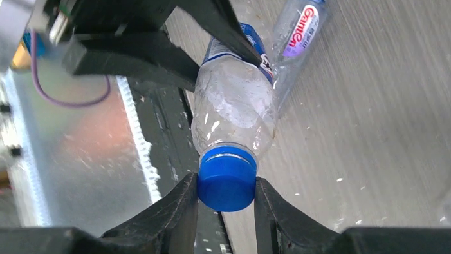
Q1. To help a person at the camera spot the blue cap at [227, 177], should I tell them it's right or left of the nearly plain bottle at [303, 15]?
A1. left

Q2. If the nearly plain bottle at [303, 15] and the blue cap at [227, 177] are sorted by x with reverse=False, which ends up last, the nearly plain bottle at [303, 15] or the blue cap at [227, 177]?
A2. the nearly plain bottle

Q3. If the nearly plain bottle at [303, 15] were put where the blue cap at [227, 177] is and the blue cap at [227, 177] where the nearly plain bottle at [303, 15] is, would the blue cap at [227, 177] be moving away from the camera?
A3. yes

